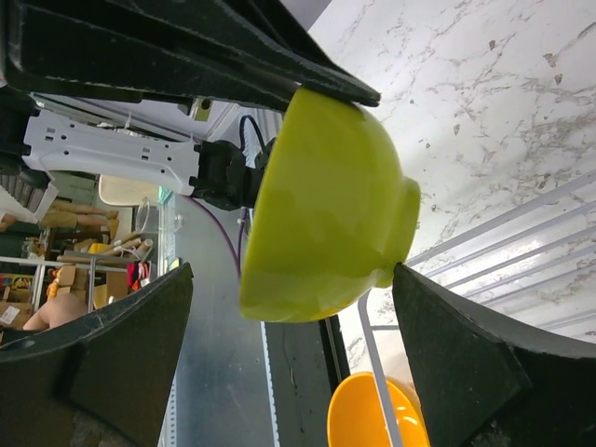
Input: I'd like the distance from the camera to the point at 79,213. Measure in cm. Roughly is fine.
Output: 440 cm
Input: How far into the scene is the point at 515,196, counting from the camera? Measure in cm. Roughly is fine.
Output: 31 cm
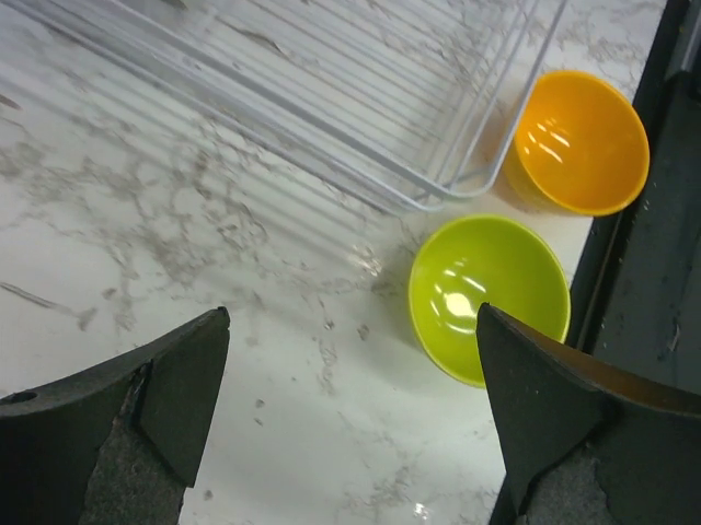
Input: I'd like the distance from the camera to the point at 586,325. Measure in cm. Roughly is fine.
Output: 35 cm
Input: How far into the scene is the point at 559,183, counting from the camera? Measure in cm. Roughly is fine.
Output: 34 cm
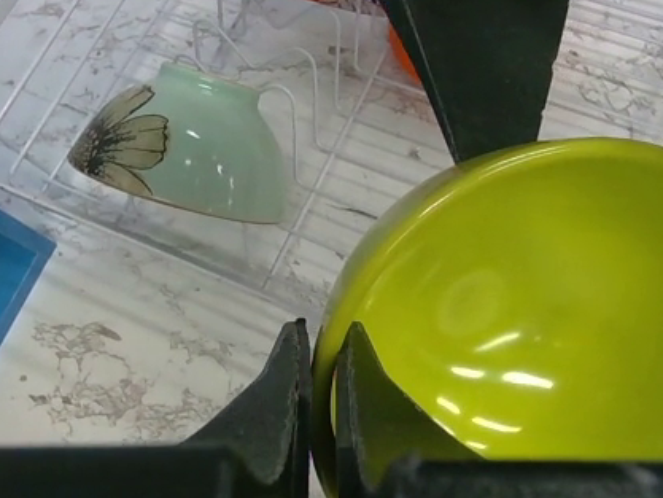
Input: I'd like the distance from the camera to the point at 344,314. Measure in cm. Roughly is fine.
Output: 12 cm
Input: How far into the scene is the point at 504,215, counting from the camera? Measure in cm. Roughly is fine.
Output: 16 cm
